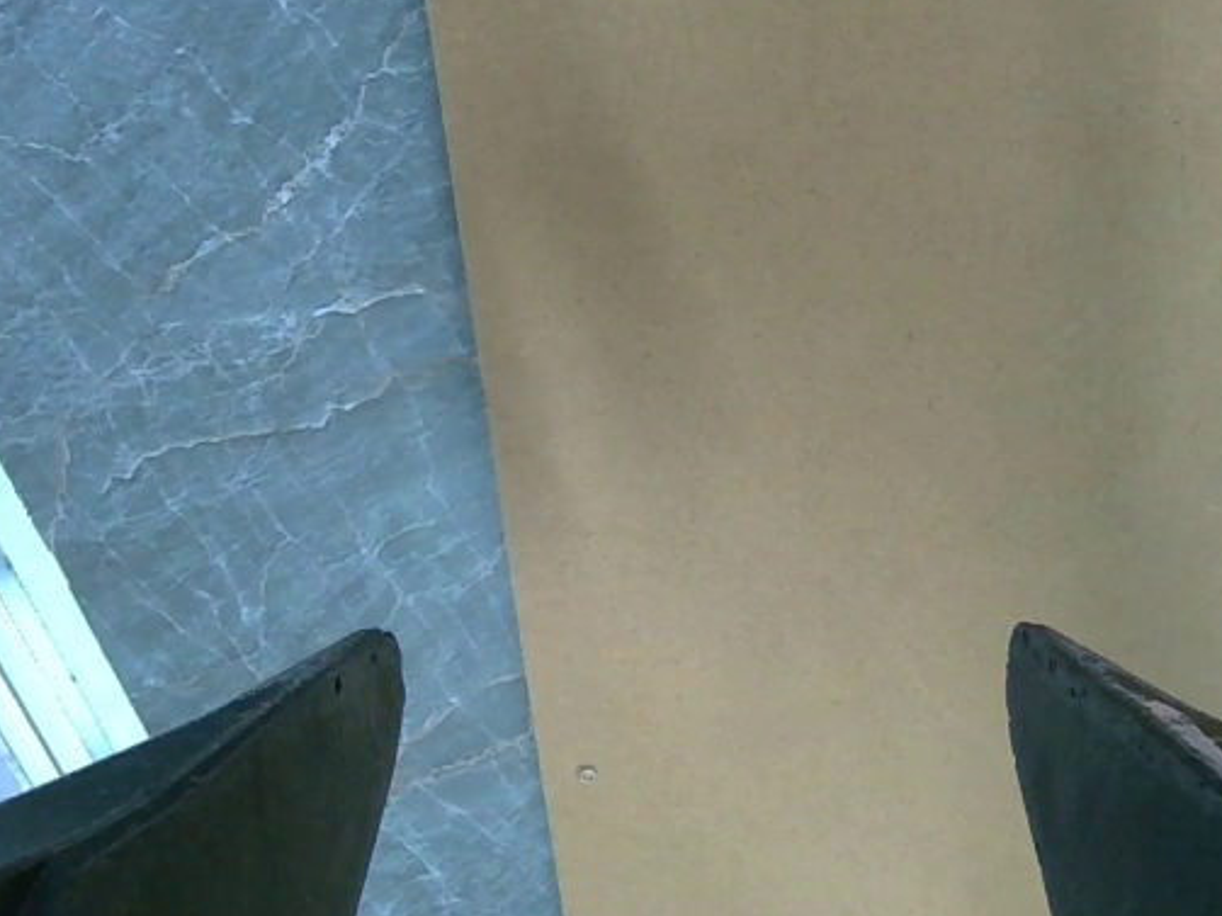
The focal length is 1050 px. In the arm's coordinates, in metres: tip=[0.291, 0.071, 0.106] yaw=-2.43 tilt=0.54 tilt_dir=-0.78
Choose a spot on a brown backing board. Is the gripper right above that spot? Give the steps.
Brown backing board: at (1106, 283)
Spot straight below the gripper: (719, 459)
Error right in the image ~ 0.082 m
Error up in the image ~ 0.040 m
Image right, in the arm's axes = (cos(yaw), sin(yaw)) = (cos(-2.43), sin(-2.43)) = (-0.757, -0.653)
Image up, in the arm's axes = (-sin(yaw), cos(yaw)) = (0.653, -0.757)
Move = error right * image right + error up * image up = 0.082 * (-0.757, -0.653) + 0.040 * (0.653, -0.757) = (-0.036, -0.084) m
Goal = tip + move = (0.291, 0.071) + (-0.036, -0.084) = (0.255, -0.013) m
Distance to move = sqrt((-0.036)**2 + (-0.084)**2) = 0.091 m
Lined up (within 0.02 m)? 0.091 >= 0.02, so no
